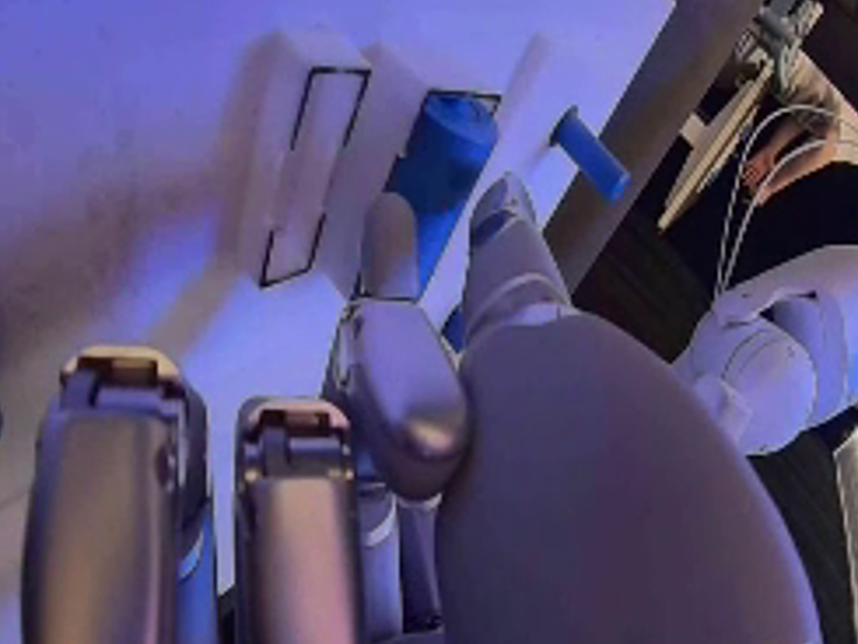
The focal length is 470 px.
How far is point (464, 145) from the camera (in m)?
0.12
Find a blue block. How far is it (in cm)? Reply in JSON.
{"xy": [443, 162], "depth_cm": 12.4}
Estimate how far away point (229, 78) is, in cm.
8.7
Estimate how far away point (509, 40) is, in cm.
15.8
